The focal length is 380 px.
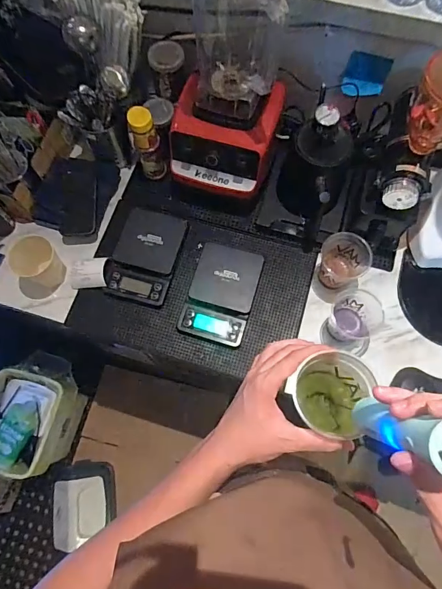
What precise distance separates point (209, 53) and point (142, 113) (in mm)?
155

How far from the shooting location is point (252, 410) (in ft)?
1.32

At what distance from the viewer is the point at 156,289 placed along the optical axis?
0.75m

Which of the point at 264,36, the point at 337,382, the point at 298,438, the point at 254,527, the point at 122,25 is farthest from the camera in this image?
the point at 122,25

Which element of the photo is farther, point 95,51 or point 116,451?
point 116,451

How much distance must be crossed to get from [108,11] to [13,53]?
0.22 metres

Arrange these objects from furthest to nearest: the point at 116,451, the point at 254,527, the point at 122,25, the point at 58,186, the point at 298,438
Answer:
the point at 116,451 → the point at 58,186 → the point at 122,25 → the point at 298,438 → the point at 254,527

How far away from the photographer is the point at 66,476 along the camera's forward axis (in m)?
1.36

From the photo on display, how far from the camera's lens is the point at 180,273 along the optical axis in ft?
2.50

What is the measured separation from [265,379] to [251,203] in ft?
1.57

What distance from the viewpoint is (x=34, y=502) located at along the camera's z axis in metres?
1.32

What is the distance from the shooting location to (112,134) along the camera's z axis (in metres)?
0.78

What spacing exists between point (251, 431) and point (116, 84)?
23.86 inches

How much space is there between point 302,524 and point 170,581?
5.06 inches

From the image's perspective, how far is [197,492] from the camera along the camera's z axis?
1.238 feet

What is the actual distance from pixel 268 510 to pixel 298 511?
0.093 feet

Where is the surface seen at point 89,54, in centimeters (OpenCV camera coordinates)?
(-23.9, -43.7, 69.4)

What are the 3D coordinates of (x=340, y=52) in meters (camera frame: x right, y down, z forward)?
(0.218, -0.442, 0.696)

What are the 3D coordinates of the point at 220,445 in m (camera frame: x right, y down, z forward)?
(-0.001, 0.158, 0.398)

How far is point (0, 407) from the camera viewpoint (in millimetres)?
1111

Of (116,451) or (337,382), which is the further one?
(116,451)

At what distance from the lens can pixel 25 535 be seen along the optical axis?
4.241ft

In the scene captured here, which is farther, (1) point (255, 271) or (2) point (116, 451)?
(2) point (116, 451)
